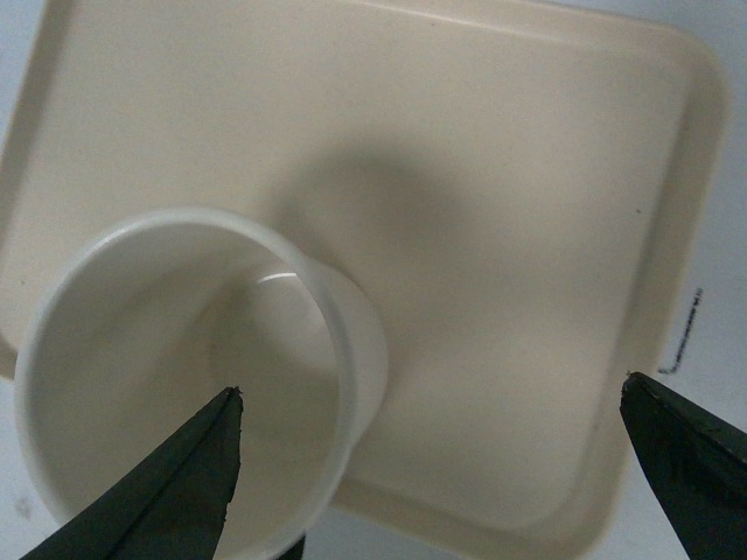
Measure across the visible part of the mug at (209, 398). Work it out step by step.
Physical size ~ 8.9 cm
Edges: (40, 311), (345, 469)
Size in the image = sqrt((345 - 40)**2 + (469 - 311)**2) = 343 px
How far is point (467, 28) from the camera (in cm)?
19.7
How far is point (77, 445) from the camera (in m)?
0.129
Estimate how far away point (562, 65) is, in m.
0.190
